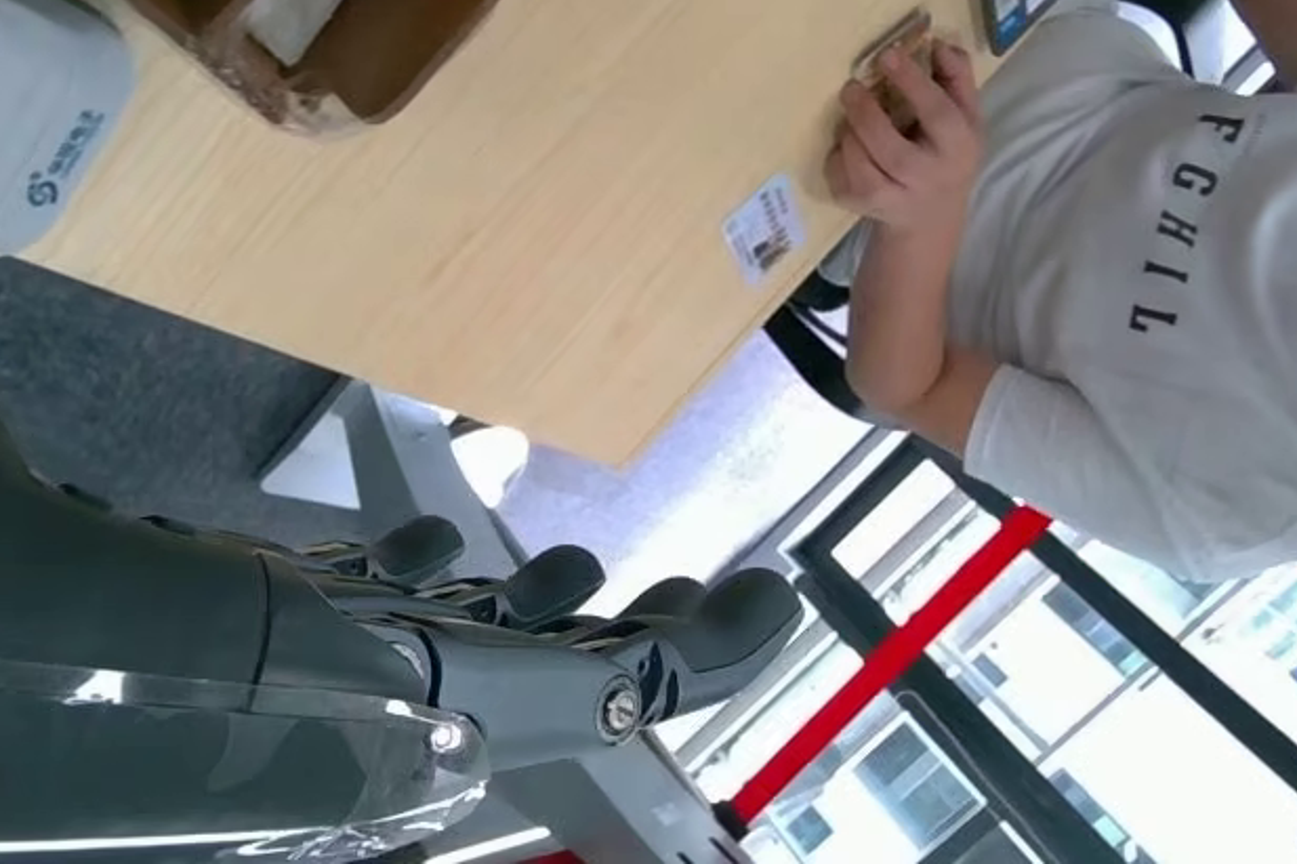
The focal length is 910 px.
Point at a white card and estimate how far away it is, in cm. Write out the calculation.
Position in the image: (762, 232)
Endpoints: (735, 258), (794, 204)
Apparent span = √((794 − 735)² + (258 − 204)²) = 80 px
Real span ≈ 5.3 cm
Depth = focal length × real span / apparent span = 910 × 5.3 / 80 = 60.3 cm
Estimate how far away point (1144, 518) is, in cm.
72.6
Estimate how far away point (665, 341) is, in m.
0.610
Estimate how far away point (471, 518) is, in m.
1.558
